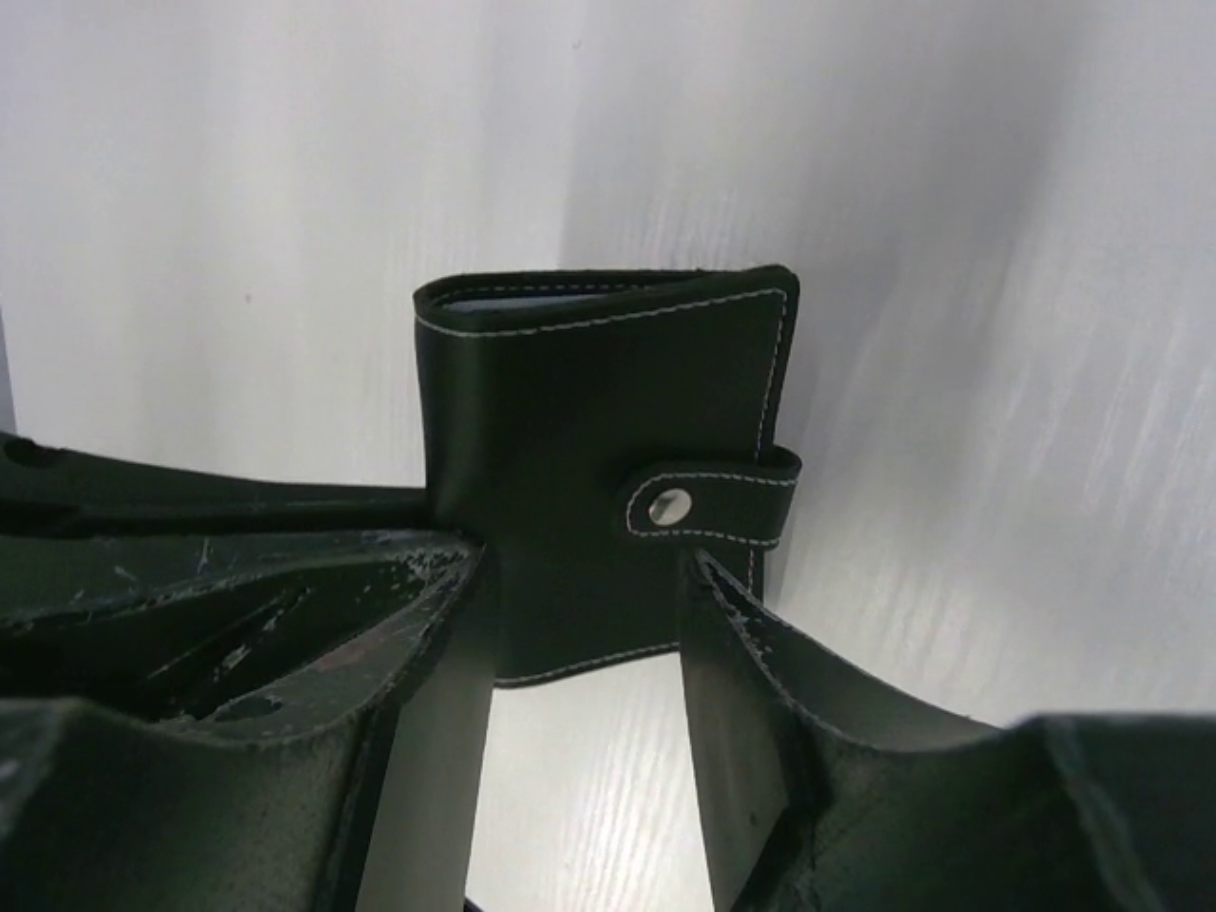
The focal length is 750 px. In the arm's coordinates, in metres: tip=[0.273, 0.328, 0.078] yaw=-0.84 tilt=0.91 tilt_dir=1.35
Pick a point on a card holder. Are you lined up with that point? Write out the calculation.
Card holder: pixel (572, 407)
Where the gripper would land if lowered straight down: (640, 543)
Error right in the image: about -0.004 m
Error up in the image: about 0.030 m
Image right, in the arm's axes = (cos(yaw), sin(yaw)) = (cos(-0.84), sin(-0.84)) = (0.667, -0.745)
Image up, in the arm's axes = (-sin(yaw), cos(yaw)) = (0.745, 0.667)
Move = error right * image right + error up * image up = -0.004 * (0.667, -0.745) + 0.030 * (0.745, 0.667) = (0.020, 0.023) m
Target = tip + move = (0.273, 0.328) + (0.020, 0.023) = (0.293, 0.351) m
Length of the move = sqrt(0.020^2 + 0.023^2) = 0.030 m
Lined up (within 0.02 m)? 0.030 >= 0.02, so no
